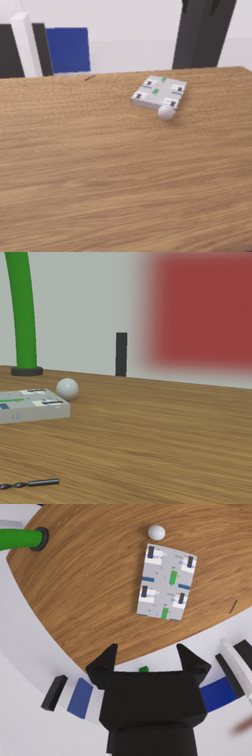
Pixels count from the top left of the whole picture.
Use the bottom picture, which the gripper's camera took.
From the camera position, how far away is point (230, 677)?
3.706 feet

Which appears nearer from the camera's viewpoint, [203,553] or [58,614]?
[203,553]

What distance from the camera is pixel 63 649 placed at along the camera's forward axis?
49.1cm

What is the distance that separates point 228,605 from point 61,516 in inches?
25.49

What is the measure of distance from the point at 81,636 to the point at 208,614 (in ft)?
1.545

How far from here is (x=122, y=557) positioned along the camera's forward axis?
290mm

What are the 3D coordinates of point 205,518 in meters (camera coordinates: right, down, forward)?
(0.222, -0.331, 0.186)

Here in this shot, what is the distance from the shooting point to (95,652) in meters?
0.477

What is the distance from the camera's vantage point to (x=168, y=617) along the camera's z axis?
347 millimetres

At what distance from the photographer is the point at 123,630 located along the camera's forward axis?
411 mm

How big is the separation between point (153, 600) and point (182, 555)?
15.3 cm

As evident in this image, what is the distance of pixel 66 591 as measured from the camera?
35.2 centimetres

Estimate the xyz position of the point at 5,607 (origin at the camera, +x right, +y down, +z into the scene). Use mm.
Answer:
(-2339, -432, 1479)

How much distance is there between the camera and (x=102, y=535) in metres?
0.259

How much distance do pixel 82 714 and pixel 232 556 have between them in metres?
2.519

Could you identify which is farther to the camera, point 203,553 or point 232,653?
point 232,653

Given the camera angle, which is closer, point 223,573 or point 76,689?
point 223,573
